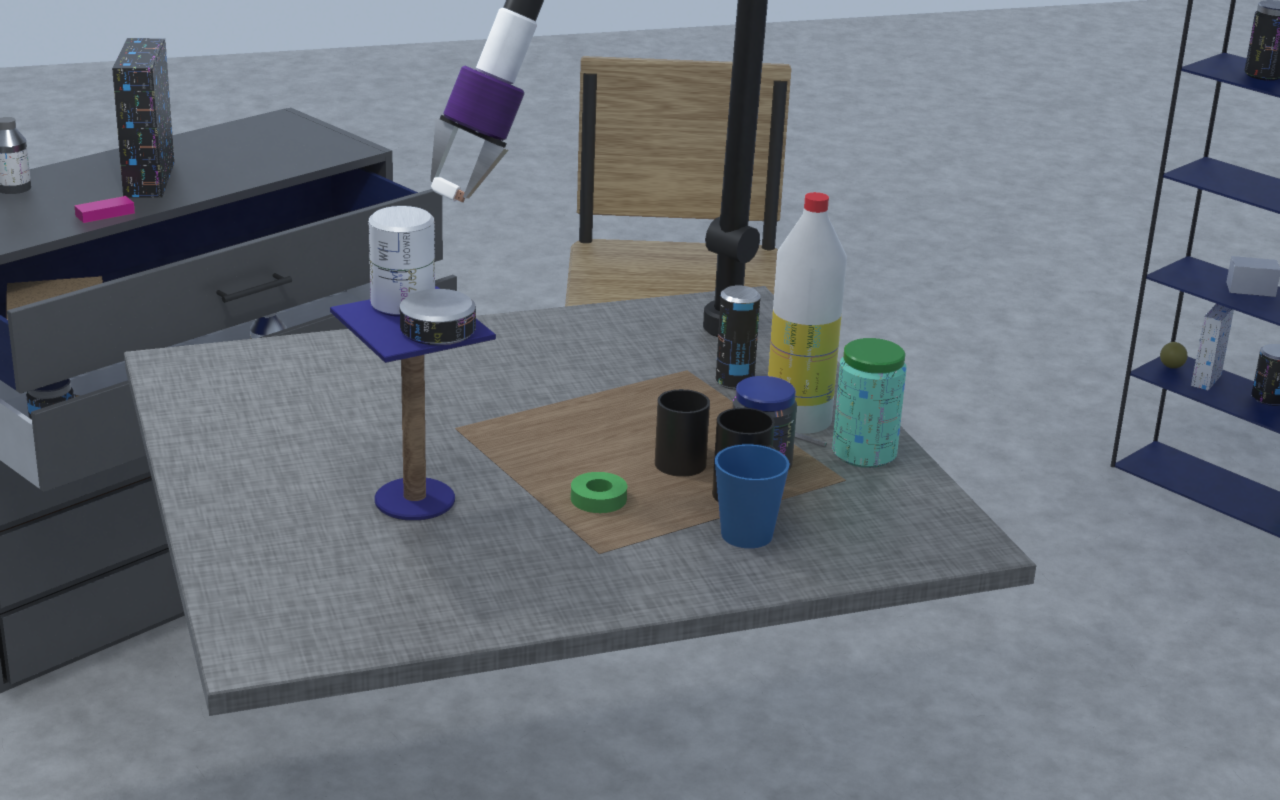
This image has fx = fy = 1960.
14 feet — is the can seen at x=437, y=317 closer than that to the camera?
Yes

is pixel x=737, y=39 more distant from the lens than pixel x=848, y=337
No

Say the depth of the bottle seen at x=809, y=313. Use feet. Leave out the unit.
8.1

What's the spatial distance between pixel x=848, y=337 and the bottle seen at x=809, y=313, in feet? Leave out the unit.
7.7

What's the z-distance of pixel x=725, y=77 from the camera, in feet? Leave out the unit.
12.8

How far off is pixel x=769, y=456 from whoever took this picture, in feet? Leave out the unit.
7.5

Does pixel x=1141, y=781 fall at a range of less than 4.6 feet from the camera?
No

